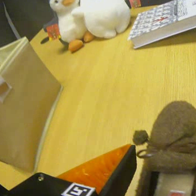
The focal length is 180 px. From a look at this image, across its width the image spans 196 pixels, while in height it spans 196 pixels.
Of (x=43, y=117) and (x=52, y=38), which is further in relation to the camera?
(x=52, y=38)

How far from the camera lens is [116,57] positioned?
455mm

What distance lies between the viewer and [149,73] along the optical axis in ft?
1.209

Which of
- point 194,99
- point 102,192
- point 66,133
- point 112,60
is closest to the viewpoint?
point 102,192

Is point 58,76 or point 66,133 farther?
point 58,76

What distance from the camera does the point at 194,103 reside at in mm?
273

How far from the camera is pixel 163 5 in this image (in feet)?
1.495

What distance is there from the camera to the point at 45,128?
1.372 feet

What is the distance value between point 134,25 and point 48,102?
326 mm

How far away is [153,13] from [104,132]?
0.389 m

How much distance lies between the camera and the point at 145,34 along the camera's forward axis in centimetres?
39.8

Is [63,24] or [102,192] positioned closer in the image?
[102,192]

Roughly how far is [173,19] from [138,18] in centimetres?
17.0

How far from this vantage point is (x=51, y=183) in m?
0.093

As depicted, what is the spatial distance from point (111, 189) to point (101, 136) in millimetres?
241

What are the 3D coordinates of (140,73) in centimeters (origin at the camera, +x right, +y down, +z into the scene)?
(9.1, -6.1, 38.2)

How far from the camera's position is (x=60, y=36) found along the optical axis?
54.9 cm

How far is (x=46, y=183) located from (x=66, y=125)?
0.308 m

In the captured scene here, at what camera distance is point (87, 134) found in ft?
1.172

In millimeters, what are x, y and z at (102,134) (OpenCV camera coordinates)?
(5, 77, 339)

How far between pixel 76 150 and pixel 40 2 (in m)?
0.824

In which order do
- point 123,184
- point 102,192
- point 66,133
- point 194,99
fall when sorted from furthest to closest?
point 66,133 > point 194,99 > point 123,184 > point 102,192

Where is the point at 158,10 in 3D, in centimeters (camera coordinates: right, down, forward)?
(15.6, -29.3, 45.0)
